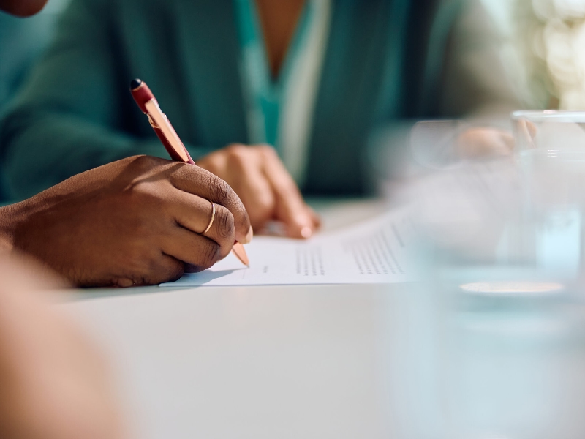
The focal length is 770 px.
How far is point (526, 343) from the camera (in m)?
0.38
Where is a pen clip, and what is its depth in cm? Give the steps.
Pixel: (167, 131)
Opposite edges: (147, 101), (186, 162)
Apparent span = √((186 − 147)² + (162 − 101)²) = 72 px
Actual span ≈ 4.3 cm
Depth = focal length × actual span ÷ apparent span = 770 × 4.3 ÷ 72 = 46.0 cm
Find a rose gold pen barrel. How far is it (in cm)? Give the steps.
Pixel: (170, 139)
Opposite edges: (133, 80), (248, 266)
Apparent span = √((248 − 133)² + (266 − 80)²) = 219 px
Actual span ≈ 12.8 cm
Depth = focal length × actual span ÷ apparent span = 770 × 12.8 ÷ 219 = 45.0 cm
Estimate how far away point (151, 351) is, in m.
0.38
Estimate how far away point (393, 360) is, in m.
0.37
